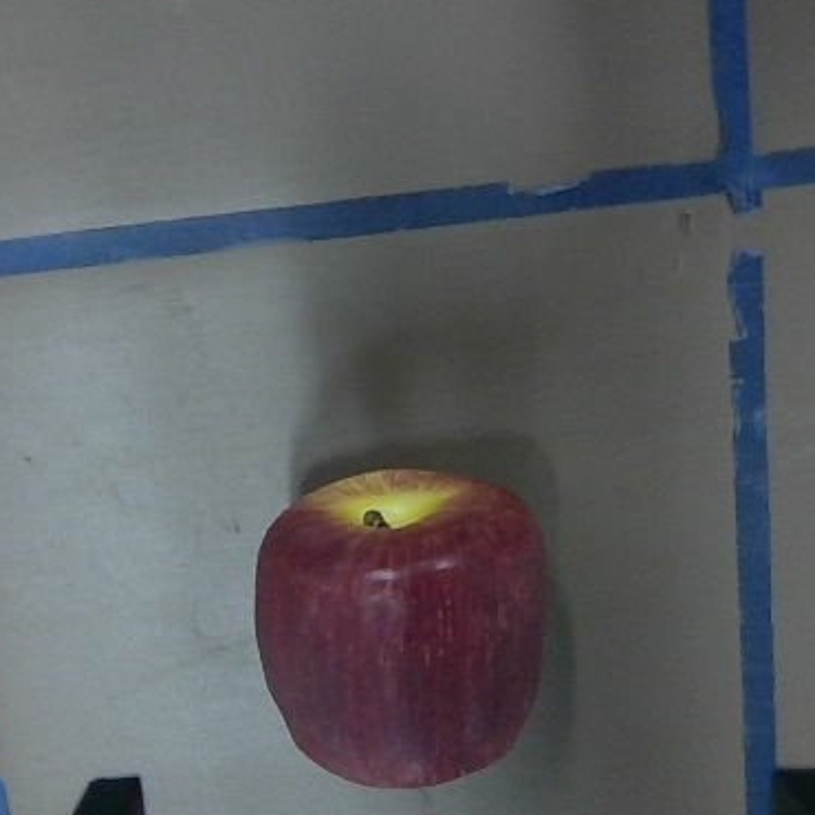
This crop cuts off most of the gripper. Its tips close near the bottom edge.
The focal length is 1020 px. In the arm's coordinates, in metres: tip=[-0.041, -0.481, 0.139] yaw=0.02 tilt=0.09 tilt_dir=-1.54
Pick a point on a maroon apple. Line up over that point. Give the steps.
Maroon apple: pixel (401, 602)
Going straight down, the gripper lands at: (428, 617)
Gap right in the picture ≈ -0.005 m
Gap up in the picture ≈ 0.004 m
Picture right, in the arm's axes = (cos(yaw), sin(yaw)) = (cos(0.02), sin(0.02)) = (1.000, 0.020)
Picture up, in the arm's axes = (-sin(yaw), cos(yaw)) = (-0.020, 1.000)
Move = gap right · picture right + gap up · picture up = -0.005 · (1.000, 0.020) + 0.004 · (-0.020, 1.000) = (-0.005, 0.004) m
Target = tip + move = (-0.041, -0.481) + (-0.005, 0.004) = (-0.046, -0.477) m
Length of the move = √((-0.005)² + 0.004²) = 0.006 m
Lined up before the move (within 0.02 m)? 0.006 < 0.02, so yes
